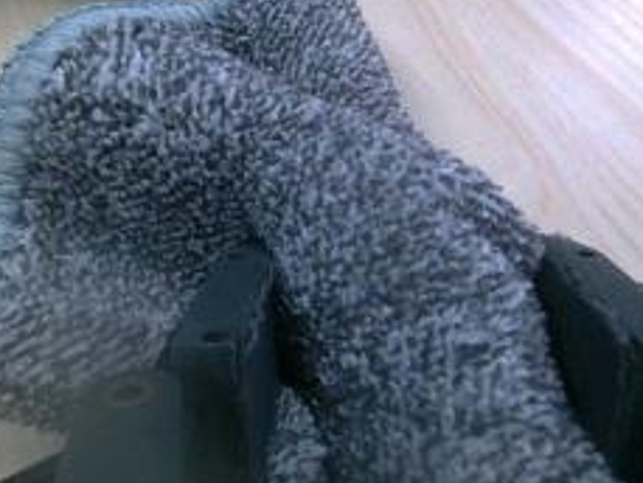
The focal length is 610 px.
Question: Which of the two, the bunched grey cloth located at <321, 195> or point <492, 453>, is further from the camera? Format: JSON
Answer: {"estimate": "bunched grey cloth located at <321, 195>"}

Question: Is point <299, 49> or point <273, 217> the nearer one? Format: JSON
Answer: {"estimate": "point <273, 217>"}

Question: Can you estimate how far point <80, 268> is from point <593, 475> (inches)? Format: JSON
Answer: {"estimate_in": 3}

